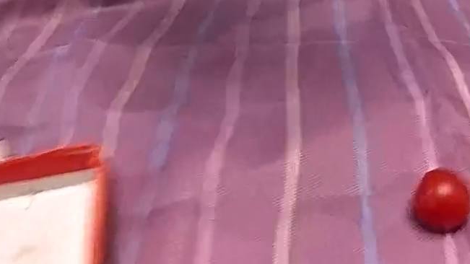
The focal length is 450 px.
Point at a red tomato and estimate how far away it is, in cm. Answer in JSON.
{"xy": [442, 202], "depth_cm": 21.4}
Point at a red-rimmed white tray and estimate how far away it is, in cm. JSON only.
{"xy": [9, 231], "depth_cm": 26.4}
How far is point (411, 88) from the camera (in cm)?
29.7
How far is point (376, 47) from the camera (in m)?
0.337
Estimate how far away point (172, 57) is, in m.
0.367
